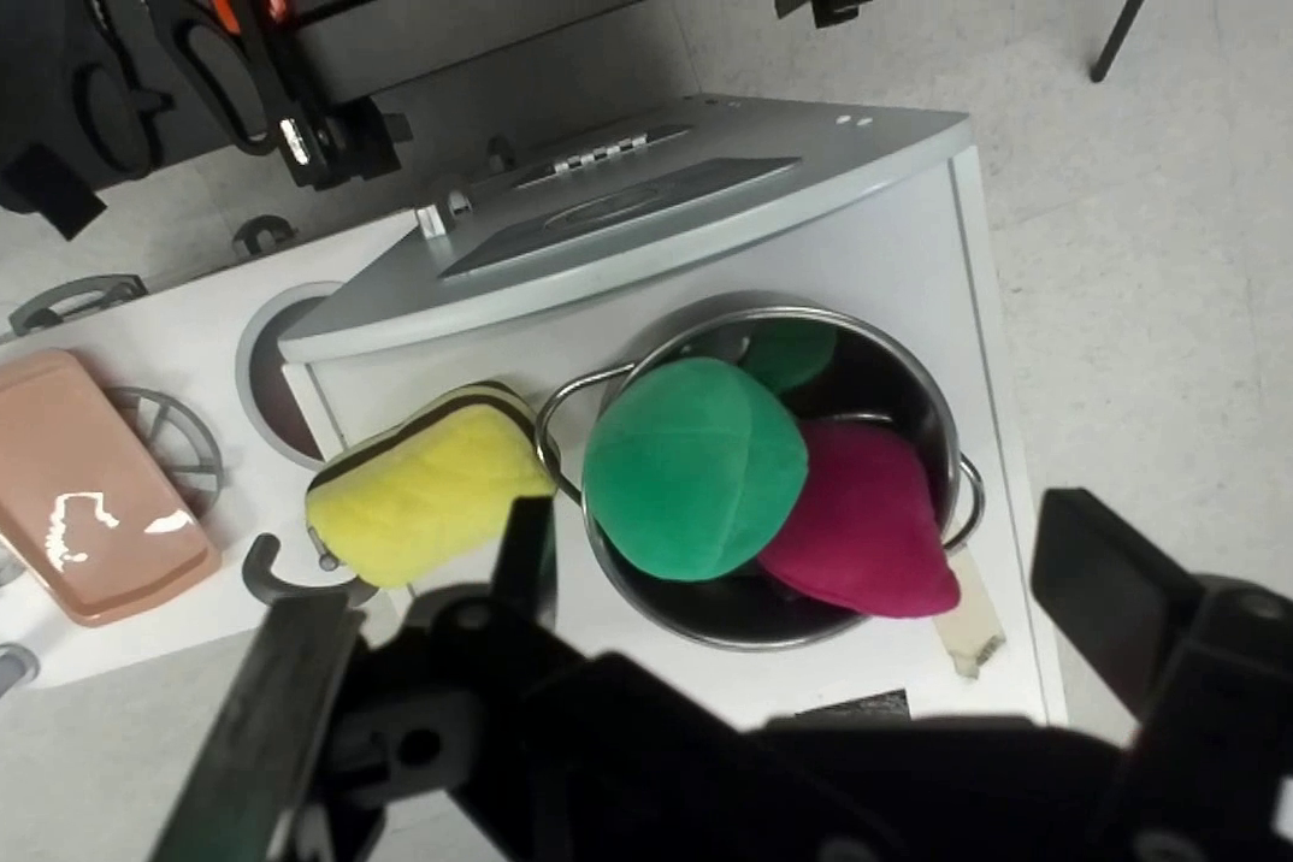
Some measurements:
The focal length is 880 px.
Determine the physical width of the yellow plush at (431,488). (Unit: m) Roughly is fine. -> 0.05
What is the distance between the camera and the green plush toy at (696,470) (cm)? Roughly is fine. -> 23
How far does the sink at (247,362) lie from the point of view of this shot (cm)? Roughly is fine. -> 70
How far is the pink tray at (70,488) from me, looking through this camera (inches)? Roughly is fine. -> 28
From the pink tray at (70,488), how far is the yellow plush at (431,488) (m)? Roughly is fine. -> 0.57
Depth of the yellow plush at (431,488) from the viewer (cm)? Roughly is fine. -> 28
